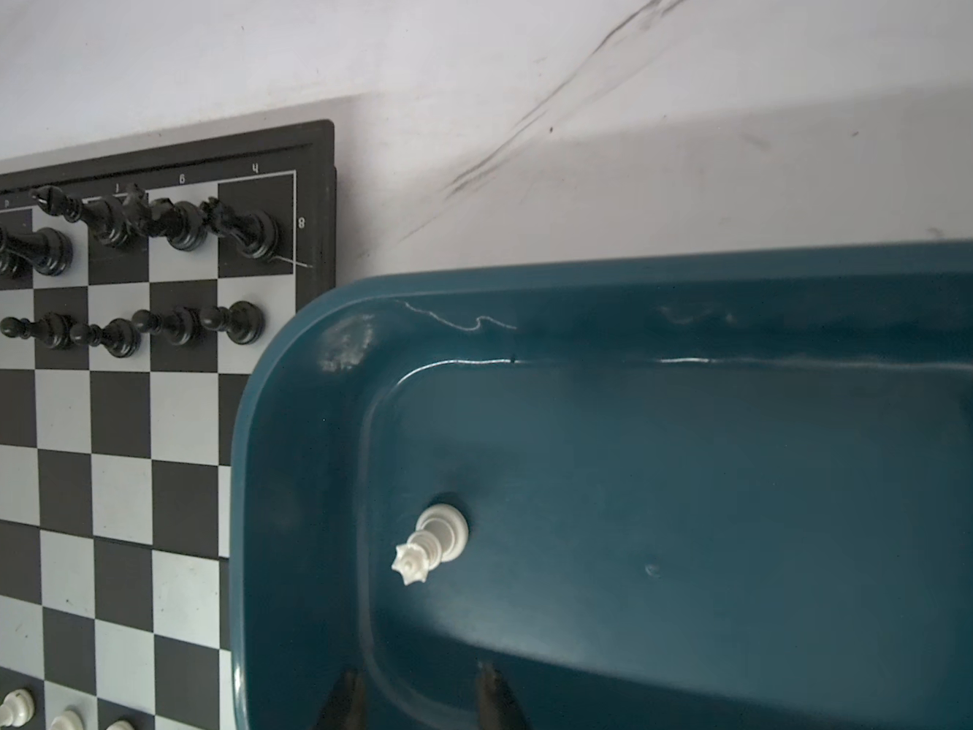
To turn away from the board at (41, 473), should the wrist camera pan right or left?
Right
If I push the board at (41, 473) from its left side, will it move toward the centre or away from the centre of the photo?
Toward the centre
